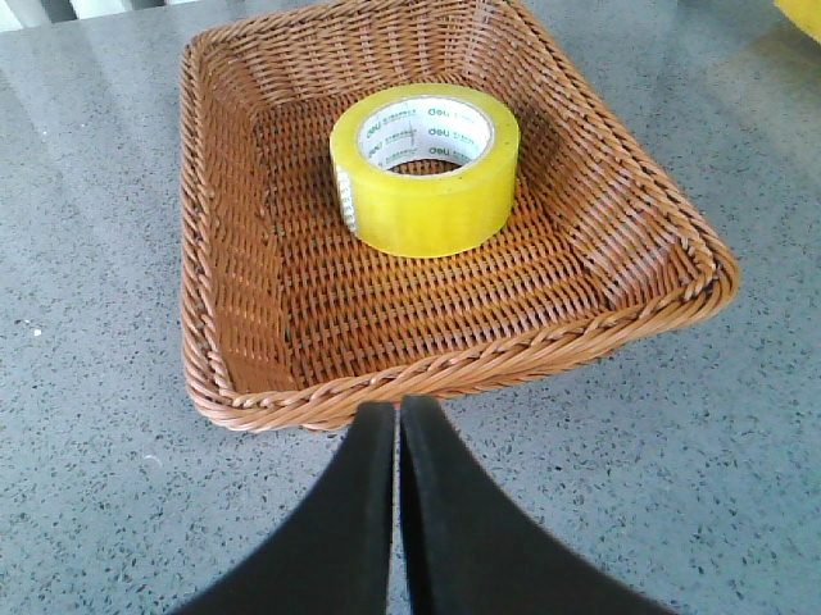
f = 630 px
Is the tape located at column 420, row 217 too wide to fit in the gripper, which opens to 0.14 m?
No
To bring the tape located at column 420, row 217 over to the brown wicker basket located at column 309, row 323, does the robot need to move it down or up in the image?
down
